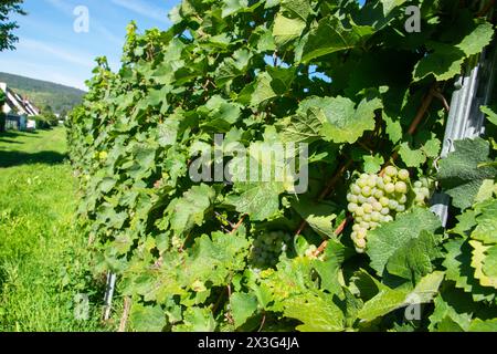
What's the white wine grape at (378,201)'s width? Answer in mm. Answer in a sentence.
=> The width of the white wine grape at (378,201) is 76 millimetres.
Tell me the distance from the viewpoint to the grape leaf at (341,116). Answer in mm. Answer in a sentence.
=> The z-distance from the camera to the grape leaf at (341,116) is 1138 millimetres.
